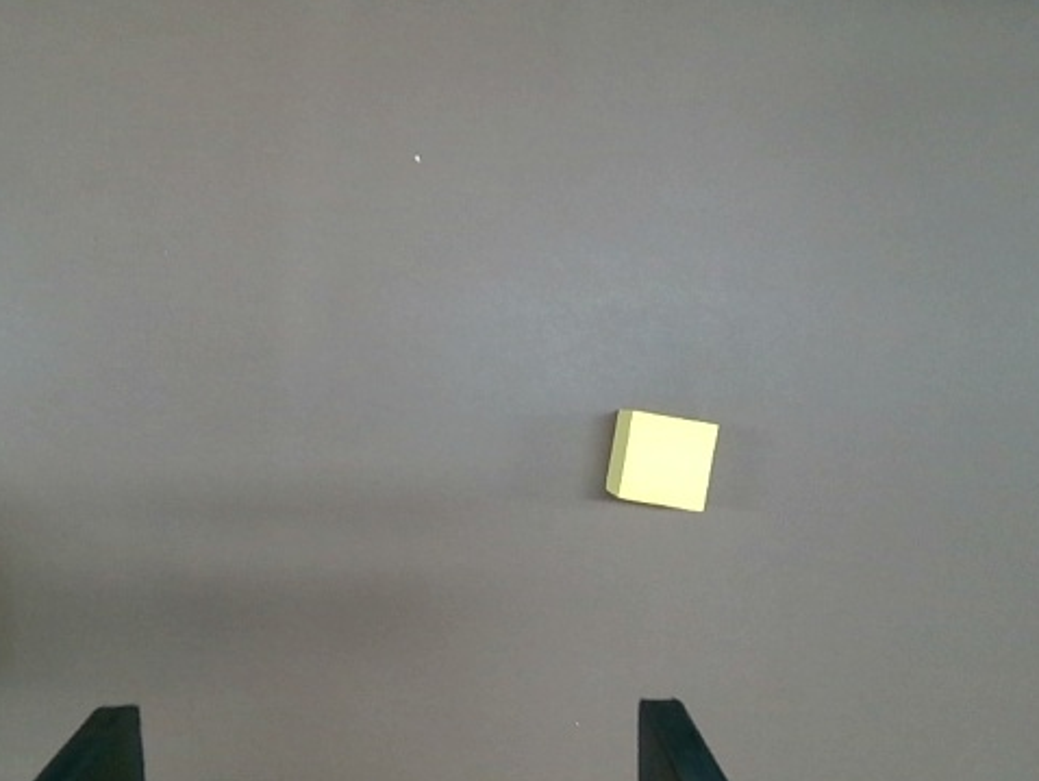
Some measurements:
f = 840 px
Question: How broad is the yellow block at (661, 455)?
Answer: 6.7 cm.

